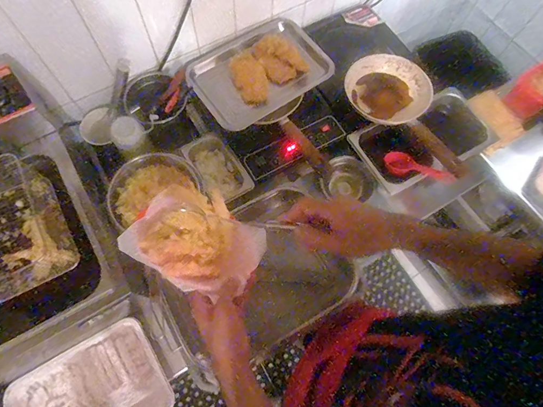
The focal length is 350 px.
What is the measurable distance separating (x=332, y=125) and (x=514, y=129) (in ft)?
1.715

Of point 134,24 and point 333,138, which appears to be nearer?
point 134,24

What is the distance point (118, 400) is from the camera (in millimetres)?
642

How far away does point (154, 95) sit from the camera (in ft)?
2.415

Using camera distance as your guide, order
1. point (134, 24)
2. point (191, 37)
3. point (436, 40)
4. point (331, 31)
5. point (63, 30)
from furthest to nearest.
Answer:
point (436, 40) > point (331, 31) > point (191, 37) > point (134, 24) > point (63, 30)

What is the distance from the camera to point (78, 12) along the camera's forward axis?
1.989 feet

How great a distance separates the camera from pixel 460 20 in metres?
1.395

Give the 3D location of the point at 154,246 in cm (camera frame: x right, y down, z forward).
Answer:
(-18.7, 6.9, 54.7)

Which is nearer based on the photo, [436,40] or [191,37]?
[191,37]

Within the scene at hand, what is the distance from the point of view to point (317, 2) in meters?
0.894

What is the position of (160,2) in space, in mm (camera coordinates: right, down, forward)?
(-219, -397, 678)

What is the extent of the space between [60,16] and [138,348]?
2.064 ft

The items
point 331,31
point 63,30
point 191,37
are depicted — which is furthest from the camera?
point 331,31

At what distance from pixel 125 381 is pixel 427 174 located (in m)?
0.764

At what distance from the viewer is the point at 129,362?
665mm

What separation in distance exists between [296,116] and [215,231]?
14.93 inches

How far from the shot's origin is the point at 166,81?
736 mm

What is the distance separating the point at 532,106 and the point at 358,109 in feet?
1.584

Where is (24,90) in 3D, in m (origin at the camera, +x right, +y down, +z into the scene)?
(-0.432, -0.198, 0.596)

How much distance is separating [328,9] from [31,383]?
1082 millimetres

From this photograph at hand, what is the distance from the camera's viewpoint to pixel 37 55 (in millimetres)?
628

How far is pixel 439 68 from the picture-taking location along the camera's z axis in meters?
1.512

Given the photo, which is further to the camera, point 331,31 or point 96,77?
point 331,31
